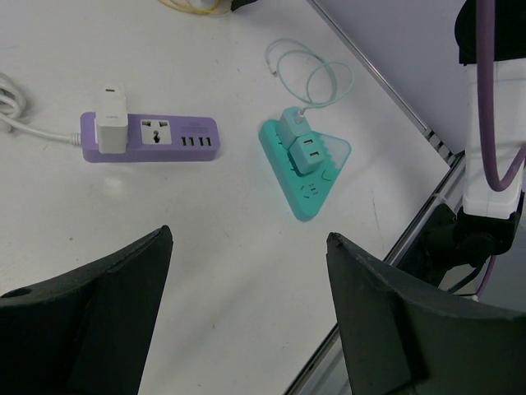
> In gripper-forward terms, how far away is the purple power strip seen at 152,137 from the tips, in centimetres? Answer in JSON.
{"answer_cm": 21.8}
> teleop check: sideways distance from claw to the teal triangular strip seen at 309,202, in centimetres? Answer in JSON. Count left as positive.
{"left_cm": -6.8}
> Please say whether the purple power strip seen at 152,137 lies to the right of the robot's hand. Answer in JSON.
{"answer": false}
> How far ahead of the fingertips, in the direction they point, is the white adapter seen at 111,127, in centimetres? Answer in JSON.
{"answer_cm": 16.8}
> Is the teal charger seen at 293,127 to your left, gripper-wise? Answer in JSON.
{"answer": false}
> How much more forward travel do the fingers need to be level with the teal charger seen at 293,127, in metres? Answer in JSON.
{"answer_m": 0.256}
